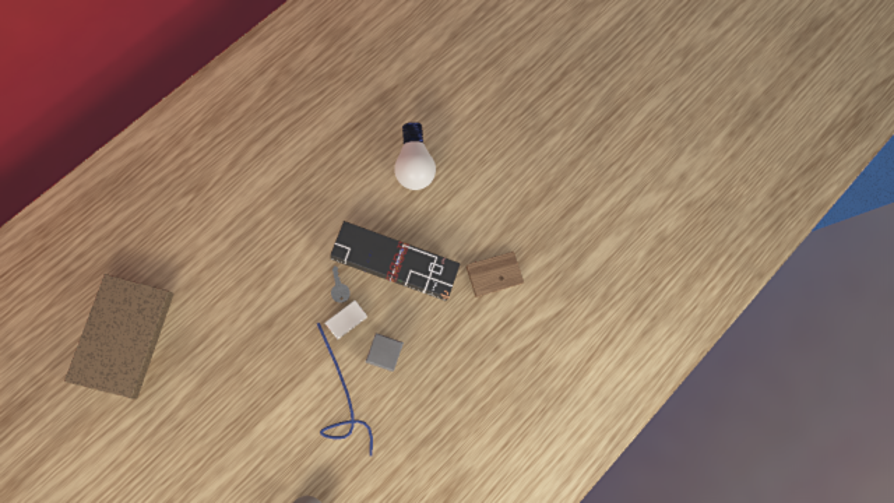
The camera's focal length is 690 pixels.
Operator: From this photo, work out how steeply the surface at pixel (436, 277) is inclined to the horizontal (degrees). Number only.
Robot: 0
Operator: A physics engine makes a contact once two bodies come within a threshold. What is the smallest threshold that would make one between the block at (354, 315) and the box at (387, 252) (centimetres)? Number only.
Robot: 3.8
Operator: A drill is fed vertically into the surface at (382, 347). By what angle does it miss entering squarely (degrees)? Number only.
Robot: 0
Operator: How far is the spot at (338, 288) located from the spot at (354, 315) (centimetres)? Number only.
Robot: 3.9
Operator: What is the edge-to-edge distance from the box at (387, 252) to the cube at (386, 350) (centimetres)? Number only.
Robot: 6.7
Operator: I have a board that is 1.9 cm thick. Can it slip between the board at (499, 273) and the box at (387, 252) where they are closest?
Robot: No
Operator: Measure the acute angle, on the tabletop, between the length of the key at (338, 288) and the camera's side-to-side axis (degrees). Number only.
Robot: 68
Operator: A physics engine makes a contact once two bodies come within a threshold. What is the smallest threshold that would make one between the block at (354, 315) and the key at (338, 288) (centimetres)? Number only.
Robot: 0.7
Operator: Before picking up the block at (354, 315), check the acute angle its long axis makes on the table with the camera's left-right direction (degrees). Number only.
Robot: 38
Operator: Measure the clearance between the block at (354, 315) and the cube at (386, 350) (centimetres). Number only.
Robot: 2.2
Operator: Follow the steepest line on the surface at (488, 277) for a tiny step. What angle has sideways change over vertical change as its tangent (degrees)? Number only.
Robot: 90
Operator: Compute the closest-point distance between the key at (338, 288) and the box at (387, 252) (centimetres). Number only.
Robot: 0.6
